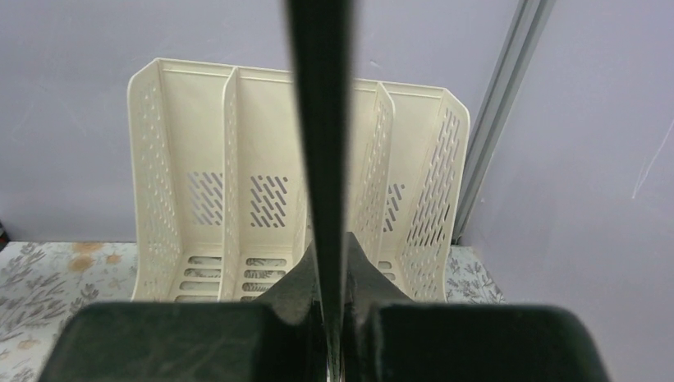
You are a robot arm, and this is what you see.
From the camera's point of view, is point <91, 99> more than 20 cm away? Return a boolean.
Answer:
true
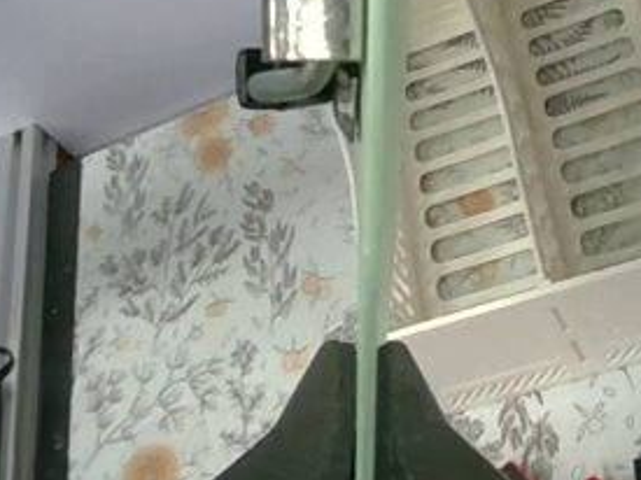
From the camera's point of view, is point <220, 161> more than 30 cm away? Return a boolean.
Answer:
true
